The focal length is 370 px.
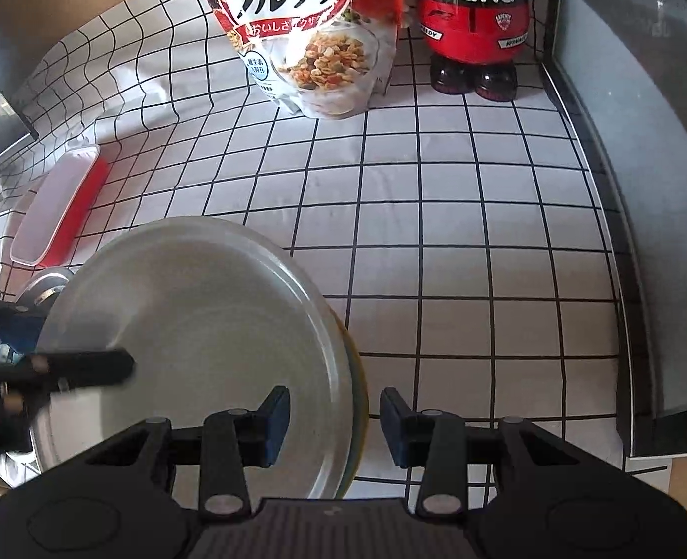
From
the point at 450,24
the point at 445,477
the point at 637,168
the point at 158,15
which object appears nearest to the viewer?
the point at 445,477

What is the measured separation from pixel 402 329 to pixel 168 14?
46.5cm

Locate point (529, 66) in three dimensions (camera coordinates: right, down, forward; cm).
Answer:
(20.1, -23.4, 31.8)

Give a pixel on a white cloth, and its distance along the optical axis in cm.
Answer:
[452,232], 25.8 cm

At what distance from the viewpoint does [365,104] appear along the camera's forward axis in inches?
12.71

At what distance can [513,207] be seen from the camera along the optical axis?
256mm

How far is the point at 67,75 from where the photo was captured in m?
0.375

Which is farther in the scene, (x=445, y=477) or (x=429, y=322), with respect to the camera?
(x=429, y=322)

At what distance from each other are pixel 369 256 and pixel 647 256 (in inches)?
7.40

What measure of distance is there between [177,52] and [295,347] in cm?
42.6

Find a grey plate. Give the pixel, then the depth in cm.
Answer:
(199, 331), 14.5 cm

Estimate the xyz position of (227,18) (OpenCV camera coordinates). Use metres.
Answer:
(-0.108, -0.254, 0.280)

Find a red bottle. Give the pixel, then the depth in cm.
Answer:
(472, 28), 23.3 cm

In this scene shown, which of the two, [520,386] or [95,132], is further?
[95,132]

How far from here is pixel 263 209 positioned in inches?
12.01

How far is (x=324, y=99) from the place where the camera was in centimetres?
31.5

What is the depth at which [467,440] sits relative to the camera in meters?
0.079

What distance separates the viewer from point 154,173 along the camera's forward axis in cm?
37.0

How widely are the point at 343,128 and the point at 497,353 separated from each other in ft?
0.781

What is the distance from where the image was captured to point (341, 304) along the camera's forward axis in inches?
9.91
